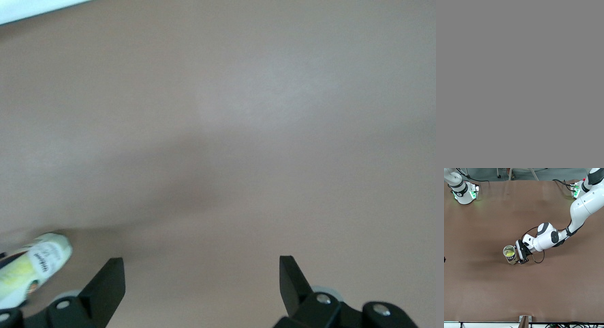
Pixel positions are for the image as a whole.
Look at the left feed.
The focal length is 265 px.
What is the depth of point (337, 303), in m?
0.102
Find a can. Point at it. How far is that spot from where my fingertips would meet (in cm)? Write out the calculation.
Where the fingertips would meet: pixel (202, 261), depth ~ 16.4 cm
Can: pixel (30, 270), depth ~ 42.0 cm
Ahead = object depth - fingertip depth = 42.0 - 16.4 = 25.6 cm
Right of the fingertips ~ -29.3 cm
Down from the fingertips ~ 10.9 cm
Distance = sqrt(ahead**2 + right**2 + down**2) = sqrt(25.6**2 + (-29.3)**2 + 10.9**2) = 40.4 cm
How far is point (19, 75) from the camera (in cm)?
48.5
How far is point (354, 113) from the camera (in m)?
0.472
